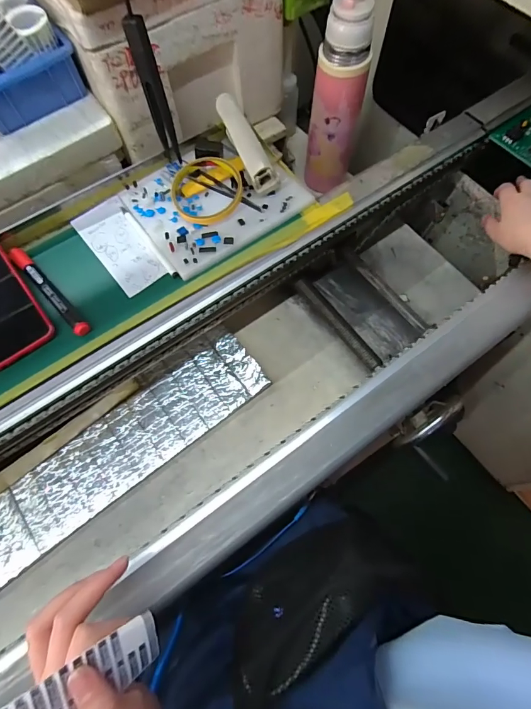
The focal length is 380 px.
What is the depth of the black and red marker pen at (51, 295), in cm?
40.9
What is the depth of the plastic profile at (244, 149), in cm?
44.1
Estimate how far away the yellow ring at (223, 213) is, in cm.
44.8
